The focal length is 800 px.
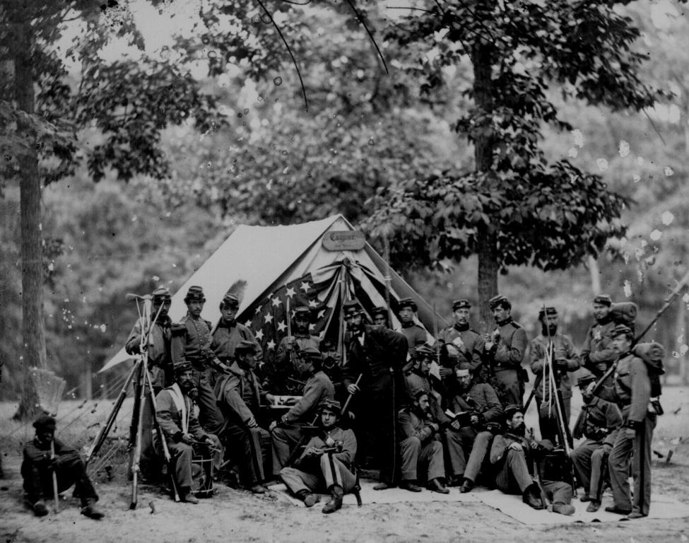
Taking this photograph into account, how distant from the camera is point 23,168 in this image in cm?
629

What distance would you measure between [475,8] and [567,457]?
13.2ft

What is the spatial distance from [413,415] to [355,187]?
5.28 m

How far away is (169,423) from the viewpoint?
626cm

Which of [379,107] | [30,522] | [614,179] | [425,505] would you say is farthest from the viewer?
[379,107]

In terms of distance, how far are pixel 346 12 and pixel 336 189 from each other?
252cm

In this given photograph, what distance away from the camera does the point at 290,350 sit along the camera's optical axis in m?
7.56

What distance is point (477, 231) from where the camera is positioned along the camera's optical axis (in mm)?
9047

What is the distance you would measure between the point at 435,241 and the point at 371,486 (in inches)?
137

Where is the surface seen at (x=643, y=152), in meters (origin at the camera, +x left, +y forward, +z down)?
(-3.50, 9.32, -1.40)

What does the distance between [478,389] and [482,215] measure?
77.2 inches

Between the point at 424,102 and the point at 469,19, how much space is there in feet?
10.2

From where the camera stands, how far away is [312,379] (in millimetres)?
6875

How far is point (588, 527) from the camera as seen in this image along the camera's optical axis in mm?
5637

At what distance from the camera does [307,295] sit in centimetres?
815

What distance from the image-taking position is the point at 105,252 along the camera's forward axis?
26.4 feet

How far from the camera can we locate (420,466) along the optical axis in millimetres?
6934

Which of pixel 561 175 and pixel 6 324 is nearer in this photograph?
pixel 6 324

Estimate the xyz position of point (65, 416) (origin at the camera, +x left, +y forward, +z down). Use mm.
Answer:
(2515, 7168, 1309)

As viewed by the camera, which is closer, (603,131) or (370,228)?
(370,228)

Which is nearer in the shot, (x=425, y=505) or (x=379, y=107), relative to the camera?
(x=425, y=505)

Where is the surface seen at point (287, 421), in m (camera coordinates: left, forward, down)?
(0.49, 6.94, 1.31)

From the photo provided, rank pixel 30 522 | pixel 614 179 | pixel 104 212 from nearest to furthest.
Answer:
pixel 30 522 < pixel 104 212 < pixel 614 179
